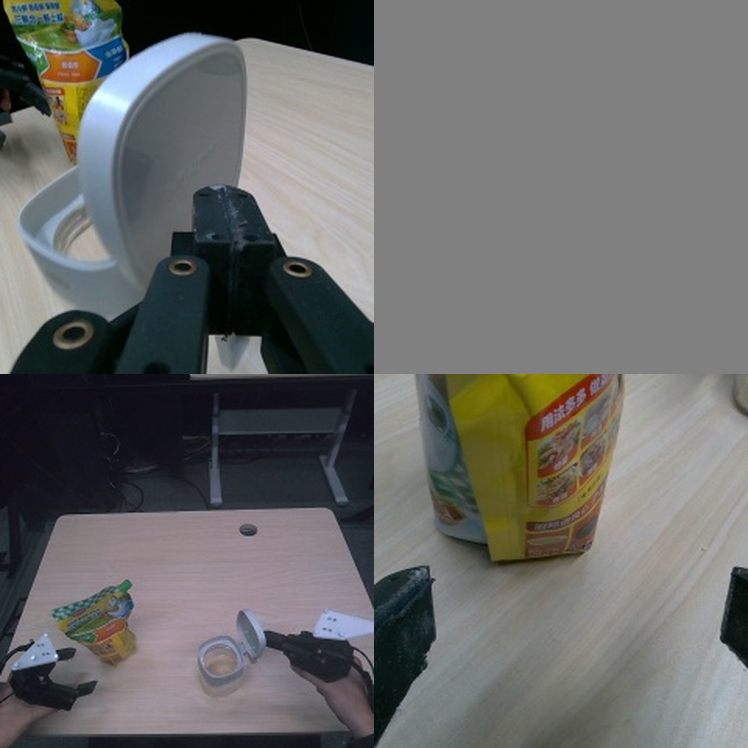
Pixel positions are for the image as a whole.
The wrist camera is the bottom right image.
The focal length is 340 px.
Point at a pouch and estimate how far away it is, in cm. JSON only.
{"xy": [530, 460], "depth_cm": 9.1}
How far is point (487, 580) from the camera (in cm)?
15.4
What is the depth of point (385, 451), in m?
0.20
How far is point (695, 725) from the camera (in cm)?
12.6
